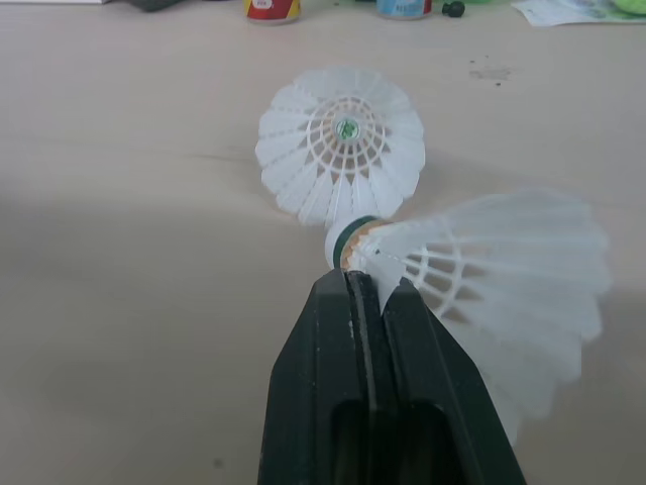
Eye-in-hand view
<question>How much is the distance from the shuttlecock near (x=495, y=272) to the point at (x=332, y=358)?</question>
<answer>About 2.9 in.</answer>
<question>which of the shuttlecock near (x=495, y=272) and the point at (x=325, y=168) does the camera see from farther away</question>
<answer>The point at (x=325, y=168).</answer>
<question>What is the Euclidean distance between the point at (x=273, y=411) and the point at (x=465, y=66)?</question>
<answer>About 11.2 in.</answer>
<question>What's the depth of the point at (x=332, y=358) in this frame?</question>
<answer>About 2.4 in.</answer>
<question>How far is it from the point at (x=325, y=168) over to the point at (x=583, y=286)?</question>
<answer>About 4.2 in.</answer>
<question>Camera-wise, the point at (x=545, y=308) or the point at (x=273, y=411), which is closer?</question>
<answer>The point at (x=273, y=411).</answer>
<question>Which one is closer to the lens, the point at (x=498, y=253) or the point at (x=465, y=66), in this image?</question>
<answer>The point at (x=498, y=253).</answer>
